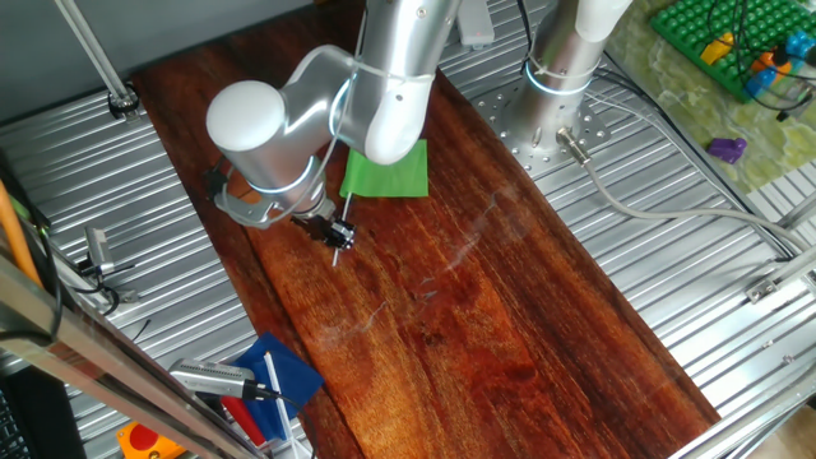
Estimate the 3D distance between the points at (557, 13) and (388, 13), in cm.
42.9
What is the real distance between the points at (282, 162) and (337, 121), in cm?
8.7
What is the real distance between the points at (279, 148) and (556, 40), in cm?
53.5
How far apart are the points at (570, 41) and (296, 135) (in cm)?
51.6
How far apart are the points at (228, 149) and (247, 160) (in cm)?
2.8
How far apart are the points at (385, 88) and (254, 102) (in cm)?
14.8
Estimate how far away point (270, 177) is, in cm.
75.0
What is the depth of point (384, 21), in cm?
64.6
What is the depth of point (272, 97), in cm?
67.1
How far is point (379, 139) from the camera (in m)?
0.69
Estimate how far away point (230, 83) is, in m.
0.67
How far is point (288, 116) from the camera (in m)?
0.69
